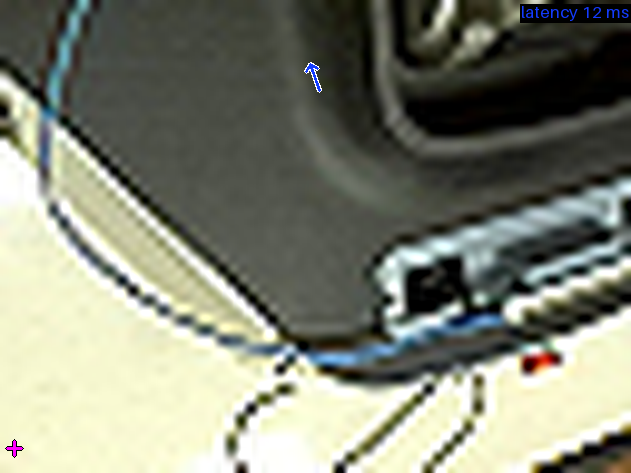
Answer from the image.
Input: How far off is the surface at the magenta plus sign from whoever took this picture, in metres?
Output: About 0.822 meters.
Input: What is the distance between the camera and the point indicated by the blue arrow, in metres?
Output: About 0.441 meters from the camera.
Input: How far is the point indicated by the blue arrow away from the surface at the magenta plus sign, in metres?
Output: Roughly 0.523 meters.
